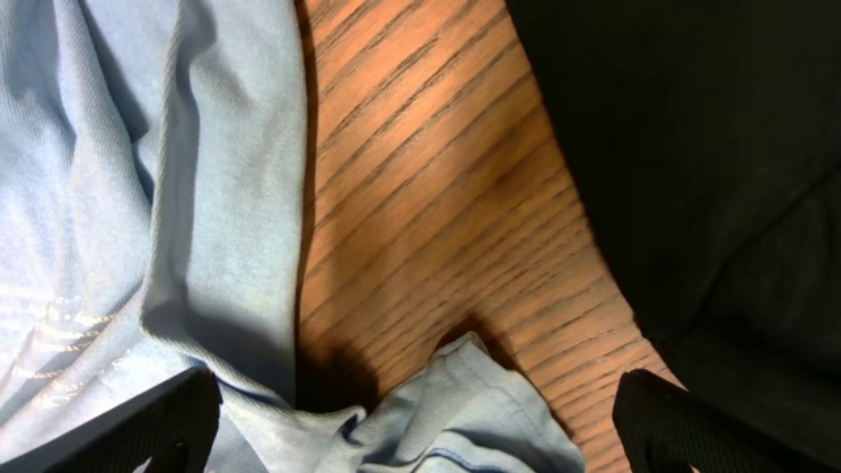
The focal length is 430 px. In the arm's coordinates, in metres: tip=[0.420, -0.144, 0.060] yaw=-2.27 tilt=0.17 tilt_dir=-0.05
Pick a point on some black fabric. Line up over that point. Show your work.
Black fabric: at (690, 86)
Where the gripper would land: (436, 277)
Gap right in the image ≈ 0.075 m
Gap up in the image ≈ 0.067 m
Image right, in the arm's axes = (cos(yaw), sin(yaw)) = (cos(-2.27), sin(-2.27)) = (-0.644, -0.765)
Image up, in the arm's axes = (-sin(yaw), cos(yaw)) = (0.765, -0.644)
Move = gap right × image right + gap up × image up = 0.075 × (-0.644, -0.765) + 0.067 × (0.765, -0.644) = (0.003, -0.101) m
New position = tip + move = (0.420, -0.144) + (0.003, -0.101) = (0.423, -0.245) m
Length of the move = √(0.003² + (-0.101)²) = 0.101 m
Already lined up (within 0.02 m)? 0.101 ≥ 0.02, so no
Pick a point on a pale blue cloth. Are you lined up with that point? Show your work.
Pale blue cloth: at (153, 97)
Where the gripper would land: (436, 277)
Gap right in the image ≈ -0.102 m
Gap up in the image ≈ 0.063 m
Image right, in the arm's axes = (cos(yaw), sin(yaw)) = (cos(-2.27), sin(-2.27)) = (-0.644, -0.765)
Image up, in the arm's axes = (-sin(yaw), cos(yaw)) = (0.765, -0.644)
Move = gap right × image right + gap up × image up = -0.102 × (-0.644, -0.765) + 0.063 × (0.765, -0.644) = (0.114, 0.037) m
New position = tip + move = (0.420, -0.144) + (0.114, 0.037) = (0.534, -0.107) m
Length of the move = √(0.114² + 0.037²) = 0.120 m
Lined up (within 0.02 m)? 0.120 ≥ 0.02, so no
